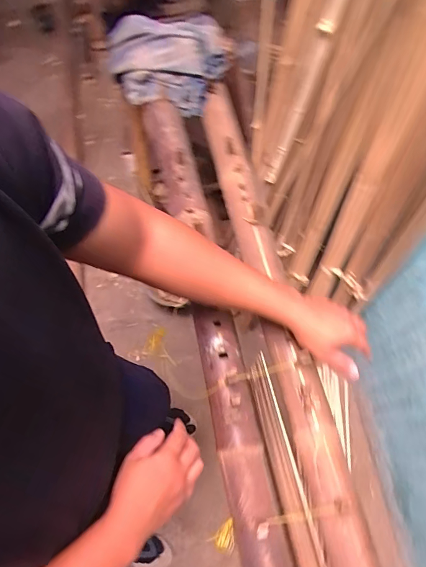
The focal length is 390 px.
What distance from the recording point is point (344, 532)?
525mm

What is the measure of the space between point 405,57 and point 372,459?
4.033 ft

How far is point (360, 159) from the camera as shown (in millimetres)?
856

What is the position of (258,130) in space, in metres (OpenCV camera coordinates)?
(0.126, -0.430, 1.089)

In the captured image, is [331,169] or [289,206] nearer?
[331,169]

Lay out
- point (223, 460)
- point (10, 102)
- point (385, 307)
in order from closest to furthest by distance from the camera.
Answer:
1. point (10, 102)
2. point (223, 460)
3. point (385, 307)

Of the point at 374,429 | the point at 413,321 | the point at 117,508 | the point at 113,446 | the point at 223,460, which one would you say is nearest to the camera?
the point at 117,508

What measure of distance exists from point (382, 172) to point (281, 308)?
506 mm

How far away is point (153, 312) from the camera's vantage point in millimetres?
1566

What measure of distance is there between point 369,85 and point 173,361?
3.627ft

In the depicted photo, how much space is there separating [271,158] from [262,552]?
2.925 feet

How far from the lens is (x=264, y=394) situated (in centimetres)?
61.0

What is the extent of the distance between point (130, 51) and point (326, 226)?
2.106 ft

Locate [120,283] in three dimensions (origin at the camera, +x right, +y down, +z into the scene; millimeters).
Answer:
(-383, 1, 1600)

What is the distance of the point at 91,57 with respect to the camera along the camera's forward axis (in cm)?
180.4

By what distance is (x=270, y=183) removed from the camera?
1081 millimetres

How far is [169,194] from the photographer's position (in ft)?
2.452

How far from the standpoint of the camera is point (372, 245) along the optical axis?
97.5 centimetres

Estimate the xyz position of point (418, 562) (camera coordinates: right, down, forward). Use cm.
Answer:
(60.4, 82.1, 113.8)

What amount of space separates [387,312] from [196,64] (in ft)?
2.572

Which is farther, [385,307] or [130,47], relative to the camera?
[385,307]

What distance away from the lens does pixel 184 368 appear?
149.2 centimetres
